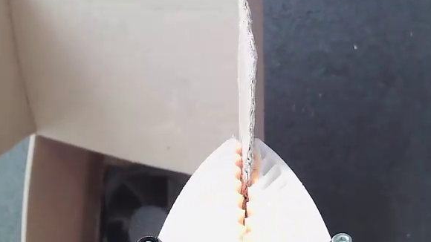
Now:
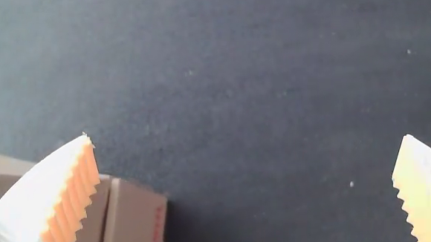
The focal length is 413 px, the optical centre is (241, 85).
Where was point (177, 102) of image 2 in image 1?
[336, 80]
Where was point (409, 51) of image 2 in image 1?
out of view
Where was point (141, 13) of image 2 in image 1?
out of view
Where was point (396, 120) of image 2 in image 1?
out of view
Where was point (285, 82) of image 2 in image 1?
out of view
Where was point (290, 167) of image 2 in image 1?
out of view
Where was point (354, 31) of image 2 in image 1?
out of view
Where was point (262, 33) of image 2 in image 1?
out of view
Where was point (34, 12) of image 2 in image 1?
out of view
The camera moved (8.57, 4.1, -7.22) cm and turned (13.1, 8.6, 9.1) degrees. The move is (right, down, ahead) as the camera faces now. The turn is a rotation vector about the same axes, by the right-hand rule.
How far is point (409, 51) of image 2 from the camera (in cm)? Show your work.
In image 1: out of view, so can't triangulate
Estimated depth ≈ 33.6 cm
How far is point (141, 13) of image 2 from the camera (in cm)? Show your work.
In image 1: out of view, so can't triangulate
Estimated depth ≈ 41.7 cm
